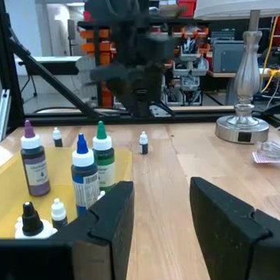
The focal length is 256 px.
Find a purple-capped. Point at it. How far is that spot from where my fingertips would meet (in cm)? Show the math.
Where the fingertips would meet: at (162, 186), depth ~ 10.9 cm
Purple-capped: at (35, 165), depth ~ 38.0 cm
Forward = object depth - fingertip depth = 38.0 - 10.9 = 27.1 cm
Right of the fingertips ~ -16.5 cm
Down from the fingertips ~ 1.5 cm
Straight-line distance = sqrt(forward**2 + right**2 + down**2) = sqrt(27.1**2 + (-16.5)**2 + 1.5**2) = 31.8 cm
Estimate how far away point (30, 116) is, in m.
0.758
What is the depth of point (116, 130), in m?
0.693
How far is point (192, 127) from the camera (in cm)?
71.0
